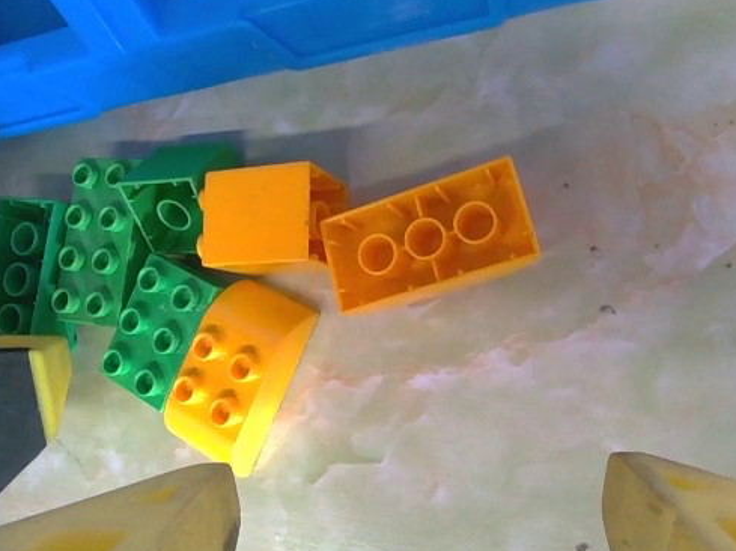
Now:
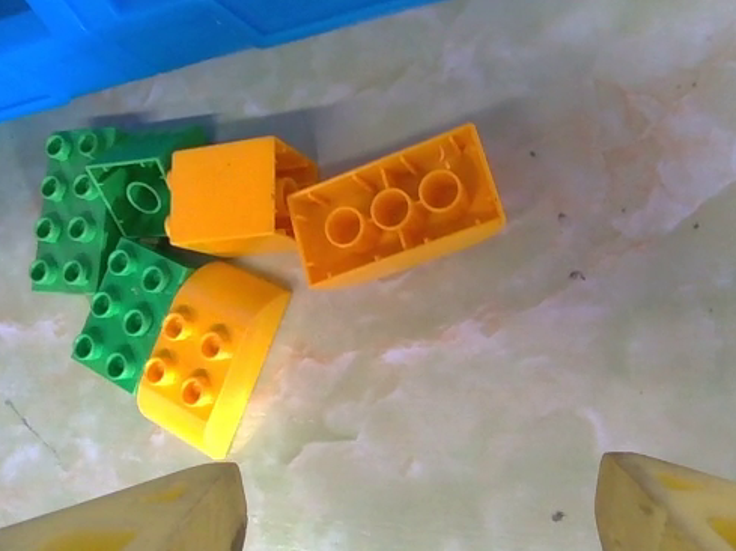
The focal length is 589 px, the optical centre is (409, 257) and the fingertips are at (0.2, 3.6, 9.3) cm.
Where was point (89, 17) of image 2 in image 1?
[128, 37]
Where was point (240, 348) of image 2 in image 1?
[269, 369]
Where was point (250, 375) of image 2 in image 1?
[277, 395]
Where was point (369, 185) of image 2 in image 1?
[402, 211]
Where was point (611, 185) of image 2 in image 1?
[645, 221]
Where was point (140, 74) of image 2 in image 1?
[172, 90]
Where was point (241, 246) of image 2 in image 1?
[272, 267]
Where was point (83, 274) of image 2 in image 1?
[106, 306]
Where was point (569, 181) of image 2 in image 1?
[602, 214]
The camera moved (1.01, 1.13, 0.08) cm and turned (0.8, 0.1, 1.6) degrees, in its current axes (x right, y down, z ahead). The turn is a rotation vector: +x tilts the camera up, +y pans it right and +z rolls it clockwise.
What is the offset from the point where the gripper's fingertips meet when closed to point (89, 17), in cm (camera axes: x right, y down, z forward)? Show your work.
Same point in image 1: (128, 37)
Lens distortion: small
Without the rotation = (128, 37) rotated by (-0.8, -0.1, -1.6) degrees = (122, 54)
Shift in y = 54 - 17 = 37 px
Pixels from centre = 54 - 257 = -203 px
Depth = (focal length * move down - pixels from centre * move ahead) / shift = (589 * 1.13 - (-203) * 0.08) / 37 = (665.57 - (-16.24)) / 37 = 681.81 / 37 = 18.4 cm
Right of the camera = (x - centre x) * depth / focal length = (89 - 409) * 18.4 / 589 = -10.0 cm
Down from the camera = (y - centre y) * depth / focal length = (17 - 257) * 18.4 / 589 = -7.5 cm
From the fingertips = (right, down, depth) - fingertips = (-10.0, -7.5, 18.4) - (0.2, 3.6, 9.3) = (-10.2, -11.1, 9.1) cm
Would the fingertips close on that exact spot? no
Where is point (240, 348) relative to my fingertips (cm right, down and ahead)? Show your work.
Same point in image 1: (269, 369)
Lens distortion: small
Without the rotation = (269, 369) rotated by (-0.8, -0.1, -1.6) degrees = (271, 381)
Shift in y = 381 - 348 = 33 px
Pixels from centre = 381 - 257 = 124 px
Depth = (focal length * move down - pixels from centre * move ahead) / shift = (589 * 1.13 - 124 * 0.08) / 33 = (665.57 - 9.92) / 33 = 655.65 / 33 = 19.9 cm
Right of the camera = (x - centre x) * depth / focal length = (240 - 409) * 19.9 / 589 = -5.7 cm
Down from the camera = (y - centre y) * depth / focal length = (348 - 257) * 19.9 / 589 = 3.1 cm
From the fingertips = (right, down, depth) - fingertips = (-5.7, 3.1, 19.9) - (0.2, 3.6, 9.3) = (-5.9, -0.5, 10.6) cm
Would the fingertips close on that exact spot? no
